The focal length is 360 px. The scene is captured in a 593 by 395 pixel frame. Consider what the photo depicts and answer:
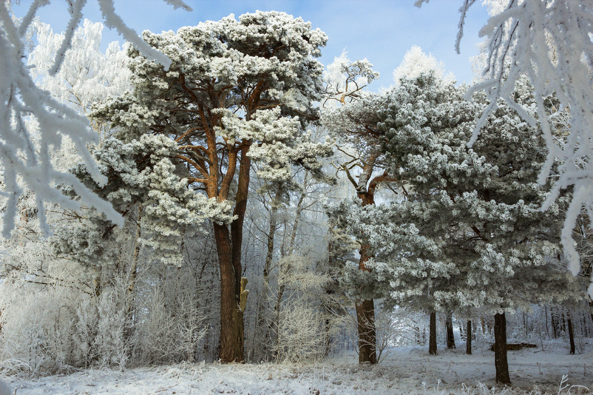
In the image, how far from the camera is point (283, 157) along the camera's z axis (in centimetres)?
756

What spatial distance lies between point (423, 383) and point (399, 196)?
791cm

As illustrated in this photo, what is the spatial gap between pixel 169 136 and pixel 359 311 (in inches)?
276

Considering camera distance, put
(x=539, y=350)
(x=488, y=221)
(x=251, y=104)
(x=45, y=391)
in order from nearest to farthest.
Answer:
(x=45, y=391)
(x=488, y=221)
(x=251, y=104)
(x=539, y=350)

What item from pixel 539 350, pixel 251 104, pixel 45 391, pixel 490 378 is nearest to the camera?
pixel 45 391

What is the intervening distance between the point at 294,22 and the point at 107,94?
537cm

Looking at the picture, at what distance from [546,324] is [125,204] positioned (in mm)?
20179

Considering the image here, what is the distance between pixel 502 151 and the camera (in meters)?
6.06

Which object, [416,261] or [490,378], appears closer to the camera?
[416,261]

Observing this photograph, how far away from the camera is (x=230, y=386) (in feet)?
18.7

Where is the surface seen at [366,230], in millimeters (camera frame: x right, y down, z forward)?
(1185, 553, 6055)

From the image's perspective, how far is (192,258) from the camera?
13.6 meters

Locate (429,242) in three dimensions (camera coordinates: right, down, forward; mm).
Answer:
(2062, 703, 5594)

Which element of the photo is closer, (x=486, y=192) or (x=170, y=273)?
(x=486, y=192)

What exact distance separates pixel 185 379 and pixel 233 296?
9.13 ft

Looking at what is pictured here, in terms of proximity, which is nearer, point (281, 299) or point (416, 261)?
point (416, 261)

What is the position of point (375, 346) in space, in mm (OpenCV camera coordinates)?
(1901, 3570, 8625)

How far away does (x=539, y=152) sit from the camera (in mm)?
5840

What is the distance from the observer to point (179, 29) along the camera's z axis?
7691mm

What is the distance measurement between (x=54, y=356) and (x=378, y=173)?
9.45 metres

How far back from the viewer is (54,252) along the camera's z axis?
721cm

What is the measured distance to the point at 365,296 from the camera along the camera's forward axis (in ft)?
21.4

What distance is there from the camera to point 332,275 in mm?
12438
